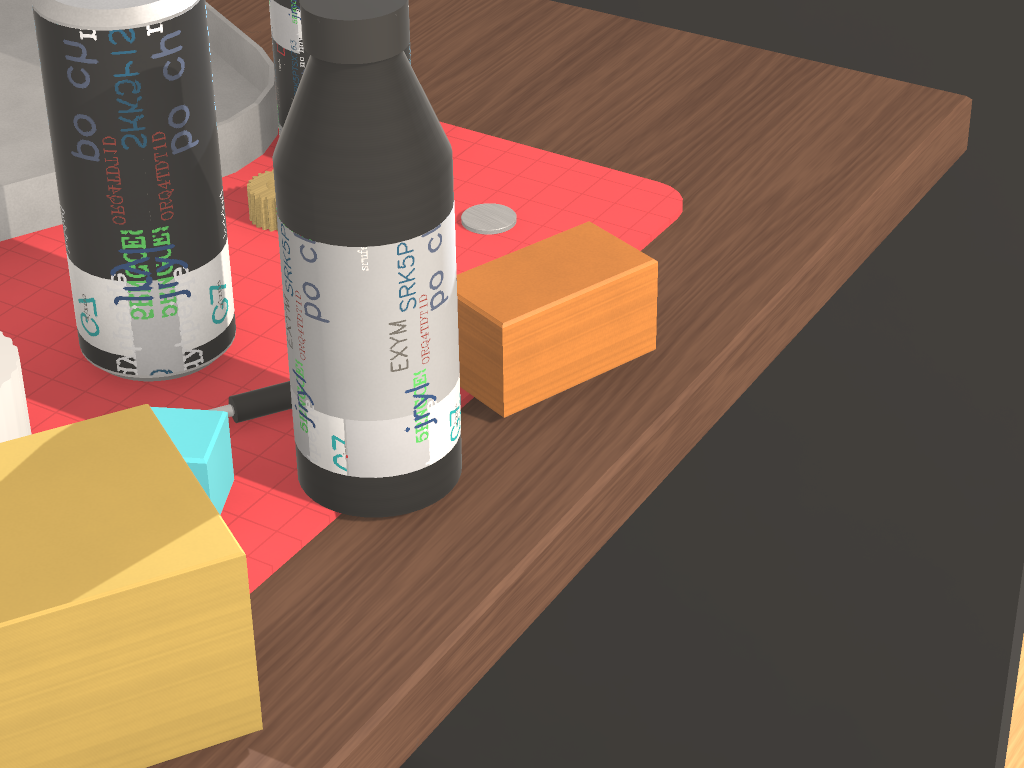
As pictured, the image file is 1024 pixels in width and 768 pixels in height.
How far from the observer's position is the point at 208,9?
95.6 centimetres

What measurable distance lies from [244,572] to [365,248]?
108 mm

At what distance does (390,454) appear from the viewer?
0.68 m

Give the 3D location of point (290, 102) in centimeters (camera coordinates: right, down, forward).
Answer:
(-8.5, -10.8, 86.7)

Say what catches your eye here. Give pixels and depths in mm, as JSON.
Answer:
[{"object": "coin", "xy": [488, 218], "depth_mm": 841}]

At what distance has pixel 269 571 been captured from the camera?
2.199ft

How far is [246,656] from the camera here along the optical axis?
59.4cm

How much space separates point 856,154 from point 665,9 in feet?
0.96

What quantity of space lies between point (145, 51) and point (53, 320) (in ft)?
0.45

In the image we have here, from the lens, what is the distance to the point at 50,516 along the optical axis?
59.1 cm

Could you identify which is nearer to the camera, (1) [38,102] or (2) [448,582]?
(2) [448,582]

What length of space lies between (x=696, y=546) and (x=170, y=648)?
30.45 inches

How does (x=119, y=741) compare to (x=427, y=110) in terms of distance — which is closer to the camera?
(x=119, y=741)

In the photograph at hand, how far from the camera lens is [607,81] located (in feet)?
3.11

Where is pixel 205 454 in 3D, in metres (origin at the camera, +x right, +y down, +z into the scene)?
(-0.091, 0.021, 0.672)

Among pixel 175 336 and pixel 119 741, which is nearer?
pixel 119 741

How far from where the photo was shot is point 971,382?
117.1cm

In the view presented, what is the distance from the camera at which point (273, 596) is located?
2.176ft
